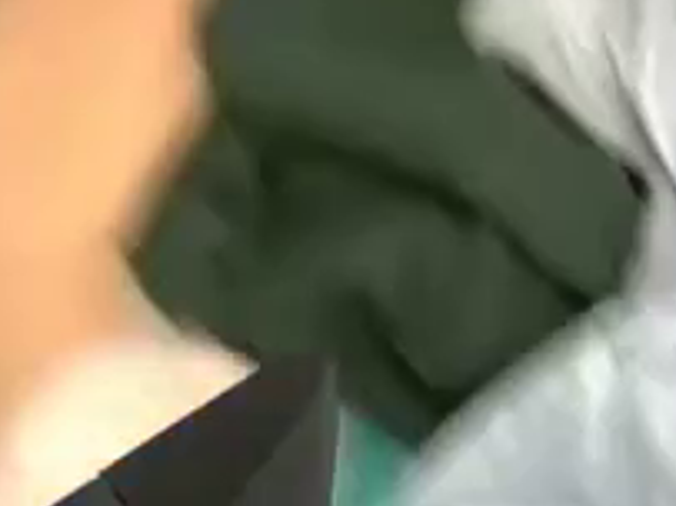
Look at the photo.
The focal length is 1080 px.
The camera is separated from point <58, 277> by 14.9in.
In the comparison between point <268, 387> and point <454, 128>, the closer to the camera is point <268, 387>.
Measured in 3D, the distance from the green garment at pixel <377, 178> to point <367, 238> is 0.9in.
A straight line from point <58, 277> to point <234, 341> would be 3.3in long.
